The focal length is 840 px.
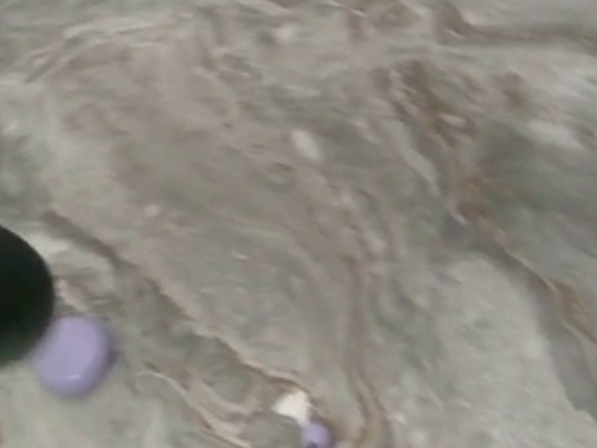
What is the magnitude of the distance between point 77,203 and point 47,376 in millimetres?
141

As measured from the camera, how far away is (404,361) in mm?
458

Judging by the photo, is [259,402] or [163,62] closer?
[259,402]

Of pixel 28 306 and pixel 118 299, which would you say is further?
pixel 118 299

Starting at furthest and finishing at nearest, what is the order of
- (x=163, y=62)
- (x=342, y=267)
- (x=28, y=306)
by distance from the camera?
(x=163, y=62) > (x=342, y=267) > (x=28, y=306)

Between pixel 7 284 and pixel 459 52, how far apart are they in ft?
1.431

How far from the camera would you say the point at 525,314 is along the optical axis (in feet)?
1.480

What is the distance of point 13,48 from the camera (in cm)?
72.4

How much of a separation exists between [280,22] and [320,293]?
24.1cm

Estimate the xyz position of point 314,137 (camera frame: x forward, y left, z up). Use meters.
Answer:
(0.559, -0.010, 0.058)

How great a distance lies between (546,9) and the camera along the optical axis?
1.830 feet

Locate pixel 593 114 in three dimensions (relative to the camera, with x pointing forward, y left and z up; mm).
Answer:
(504, -174, 66)

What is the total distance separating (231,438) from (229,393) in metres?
0.026

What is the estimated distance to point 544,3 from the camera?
562mm

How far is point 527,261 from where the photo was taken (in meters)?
0.467

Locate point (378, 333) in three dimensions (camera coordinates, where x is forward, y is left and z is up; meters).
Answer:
(0.470, -0.043, -0.059)

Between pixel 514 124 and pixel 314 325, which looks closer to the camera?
pixel 314 325

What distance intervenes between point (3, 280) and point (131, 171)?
0.420 metres

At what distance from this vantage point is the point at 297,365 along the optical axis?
0.474 metres

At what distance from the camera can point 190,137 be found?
1.948ft

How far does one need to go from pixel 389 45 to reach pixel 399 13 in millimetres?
31

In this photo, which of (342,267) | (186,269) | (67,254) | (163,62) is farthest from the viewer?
(163,62)

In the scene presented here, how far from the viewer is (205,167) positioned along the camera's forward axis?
0.574 m
